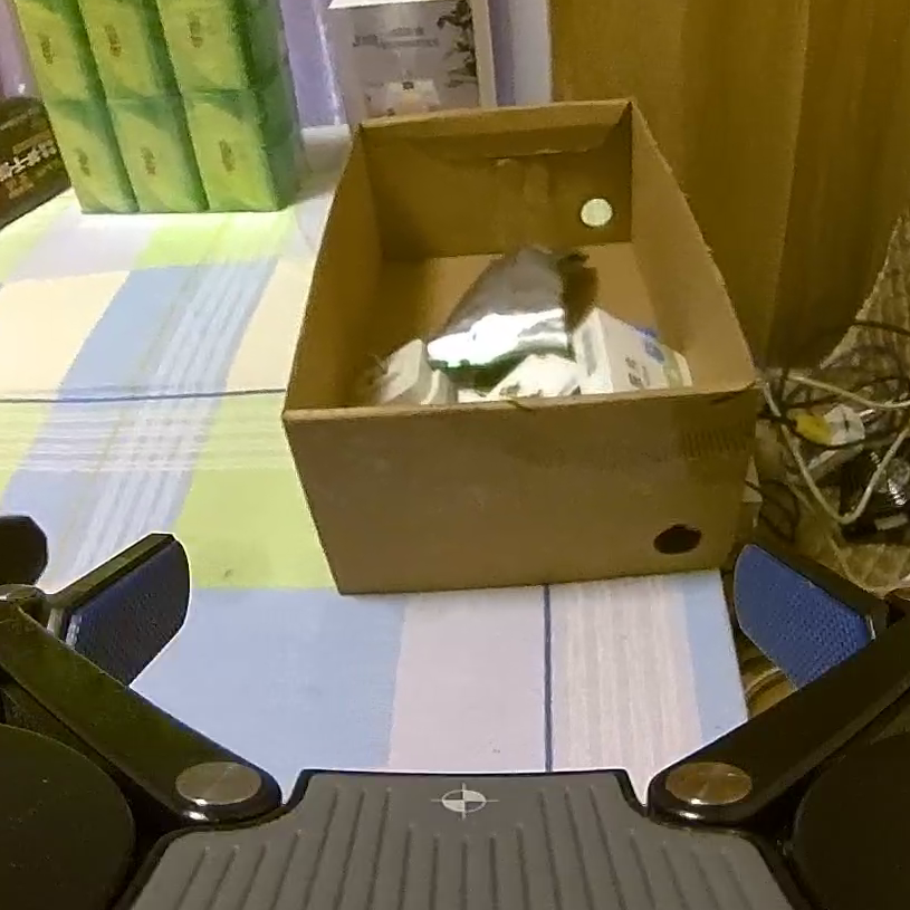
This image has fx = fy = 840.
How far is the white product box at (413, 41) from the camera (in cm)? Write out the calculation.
Real size ≈ 15.0 cm
Edges: (331, 52), (491, 32)
Size in the image = √((491 - 331)² + (52 - 32)²) = 161 px
Distance = focal length · real size / size in the image = 840 · 15.0 / 161 = 78.3 cm
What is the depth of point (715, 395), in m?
0.348
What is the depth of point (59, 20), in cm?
68.8
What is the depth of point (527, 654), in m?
0.397
